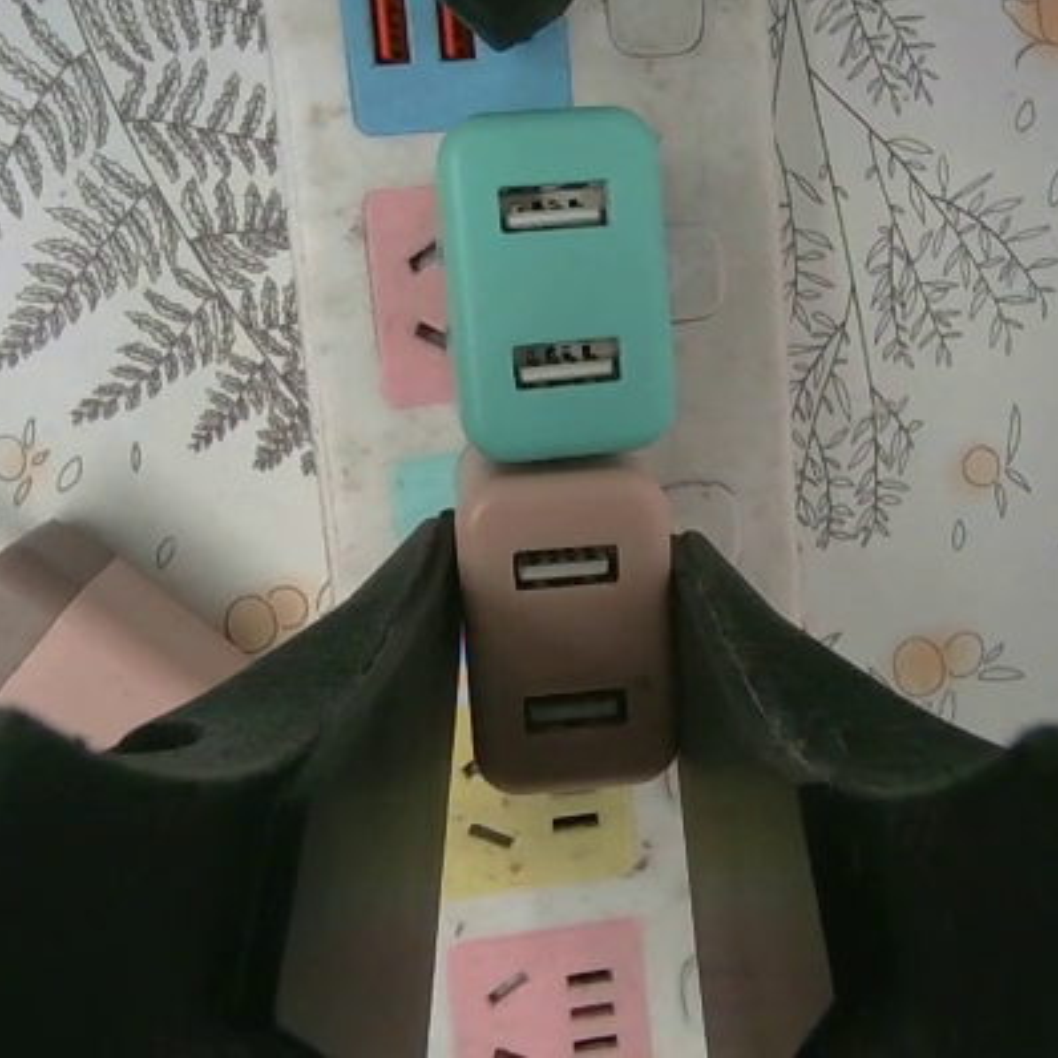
Going by the picture, should the loose pink plug at (67,647) be shifted right or left to make it more off-centre?
Left
Reading the image from its top edge downward, does the power strip come after the brown plug at (564,607)?
No
Facing the lens head-on, would the power strip be off to your left or right?
Left
Assuming the lens faces north, is the brown plug at (564,607) west or east of the power strip?
West
Along the camera's left-right direction, which way would the brown plug at (564,607) have to move to get closer to the loose pink plug at (67,647): right or left?
Left
If this photo were rotated 180 degrees, which would then sit nearer the top edge, the power strip or the brown plug at (564,607)?
The brown plug
